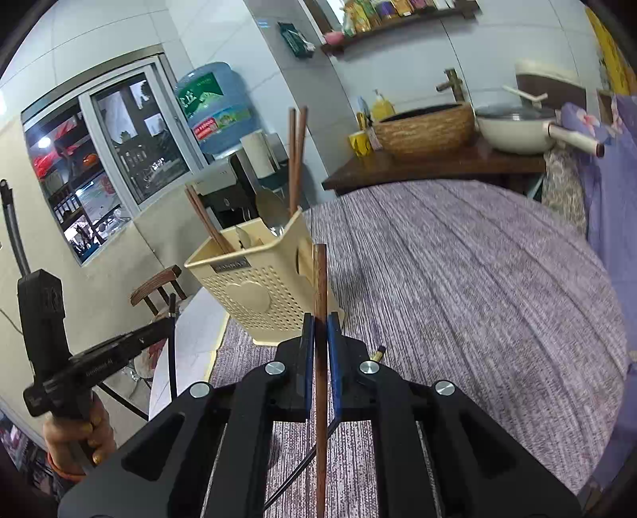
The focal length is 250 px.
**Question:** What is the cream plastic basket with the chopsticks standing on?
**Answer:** A table with a grey streaked cover

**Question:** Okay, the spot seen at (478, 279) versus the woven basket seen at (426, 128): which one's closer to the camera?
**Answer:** The spot seen at (478, 279)

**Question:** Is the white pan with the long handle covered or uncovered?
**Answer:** The pan is covered with a lid.

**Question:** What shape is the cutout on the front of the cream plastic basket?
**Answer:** The cutout is shaped like a heart.

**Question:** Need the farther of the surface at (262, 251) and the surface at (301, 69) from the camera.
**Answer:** The surface at (301, 69)

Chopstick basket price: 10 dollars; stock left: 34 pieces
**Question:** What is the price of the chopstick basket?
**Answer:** 10 dollars

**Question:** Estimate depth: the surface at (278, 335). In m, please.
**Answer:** Approx. 0.301 metres

